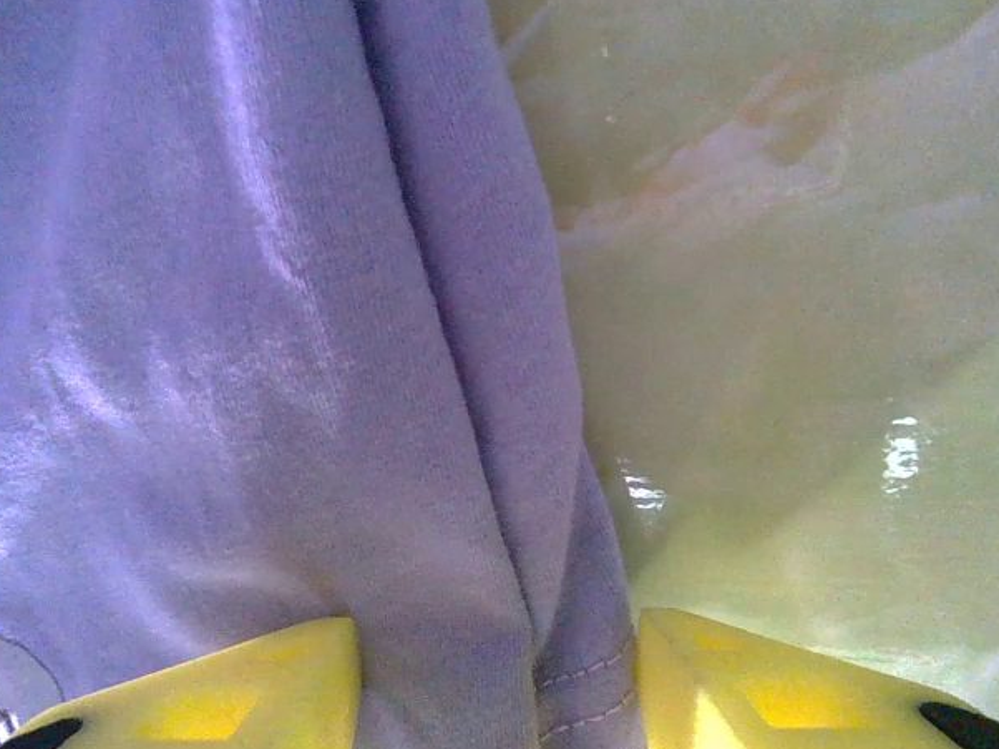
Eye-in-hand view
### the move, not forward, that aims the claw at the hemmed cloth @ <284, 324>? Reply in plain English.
Just 2.8 cm to the left and 4.5 cm up.

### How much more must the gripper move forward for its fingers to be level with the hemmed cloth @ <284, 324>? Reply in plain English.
1.0 cm along the approach axis.

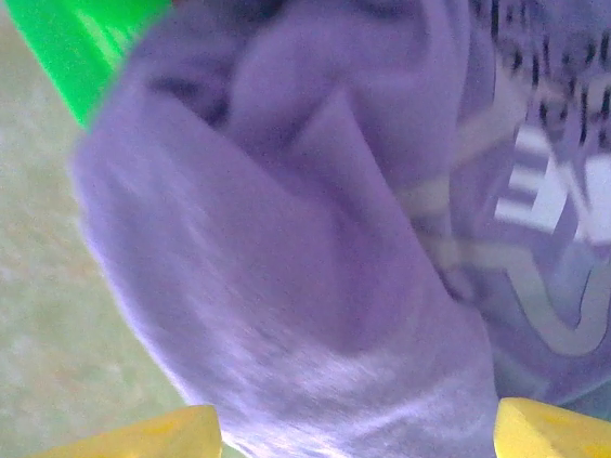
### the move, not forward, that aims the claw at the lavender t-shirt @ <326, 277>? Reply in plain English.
Just 0.8 cm to the left and 1.9 cm up.

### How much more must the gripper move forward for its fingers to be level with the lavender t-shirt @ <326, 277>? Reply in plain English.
3.2 cm along the approach axis.

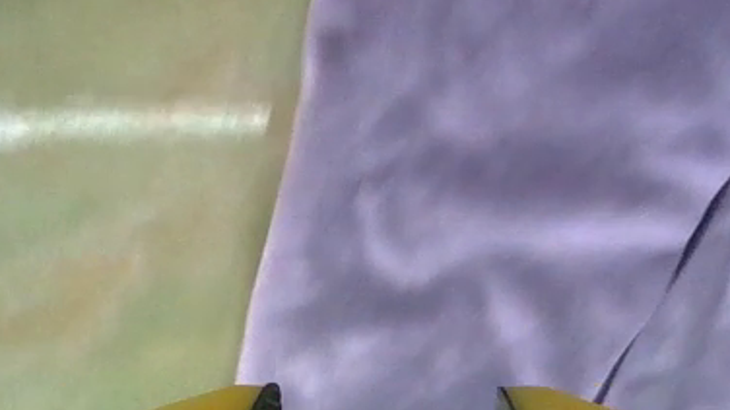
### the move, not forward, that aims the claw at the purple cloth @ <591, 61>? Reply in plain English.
Just 4.3 cm to the right and 0.8 cm up.

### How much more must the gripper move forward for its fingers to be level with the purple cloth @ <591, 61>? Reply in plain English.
8.1 cm along the approach axis.

